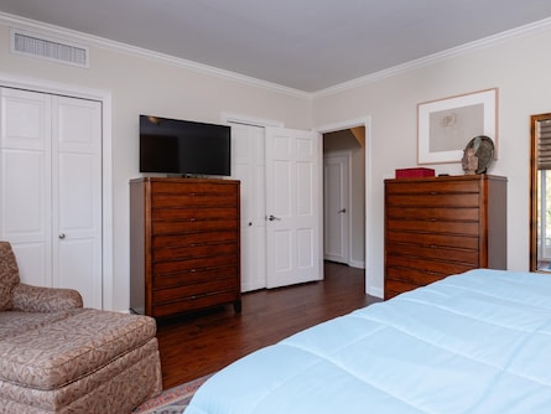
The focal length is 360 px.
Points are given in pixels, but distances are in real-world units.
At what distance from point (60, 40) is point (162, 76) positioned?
0.92 metres

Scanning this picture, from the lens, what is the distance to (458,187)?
9.46 ft

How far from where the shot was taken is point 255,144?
4.44 m

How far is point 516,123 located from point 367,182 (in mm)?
1649

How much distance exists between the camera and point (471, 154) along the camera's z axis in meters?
3.16

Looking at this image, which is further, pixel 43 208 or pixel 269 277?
pixel 269 277

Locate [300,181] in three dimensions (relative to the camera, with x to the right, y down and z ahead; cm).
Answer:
(33, -34, 477)

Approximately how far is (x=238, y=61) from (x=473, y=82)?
232 centimetres

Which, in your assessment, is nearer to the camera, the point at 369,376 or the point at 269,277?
the point at 369,376

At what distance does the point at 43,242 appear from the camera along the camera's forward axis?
10.3 feet

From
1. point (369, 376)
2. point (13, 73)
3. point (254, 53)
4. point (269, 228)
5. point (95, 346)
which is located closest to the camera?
point (369, 376)

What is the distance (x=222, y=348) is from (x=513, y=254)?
8.34ft

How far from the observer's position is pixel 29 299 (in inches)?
97.3

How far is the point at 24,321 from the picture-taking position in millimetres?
2229

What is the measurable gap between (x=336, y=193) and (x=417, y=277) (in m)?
3.44

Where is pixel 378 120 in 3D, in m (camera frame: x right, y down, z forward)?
(1.19, -1.00, 4.12)

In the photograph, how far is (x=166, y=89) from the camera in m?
3.74

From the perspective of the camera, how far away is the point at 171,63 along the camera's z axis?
12.3 feet

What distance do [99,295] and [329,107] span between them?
342 centimetres

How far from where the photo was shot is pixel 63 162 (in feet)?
10.5

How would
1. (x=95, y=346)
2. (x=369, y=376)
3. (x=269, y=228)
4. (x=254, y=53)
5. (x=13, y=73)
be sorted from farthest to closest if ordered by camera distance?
(x=269, y=228) > (x=254, y=53) > (x=13, y=73) > (x=95, y=346) > (x=369, y=376)

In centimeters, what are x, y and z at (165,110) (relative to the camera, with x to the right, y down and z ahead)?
(-113, -99, 374)

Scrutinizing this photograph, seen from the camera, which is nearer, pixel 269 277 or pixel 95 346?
pixel 95 346
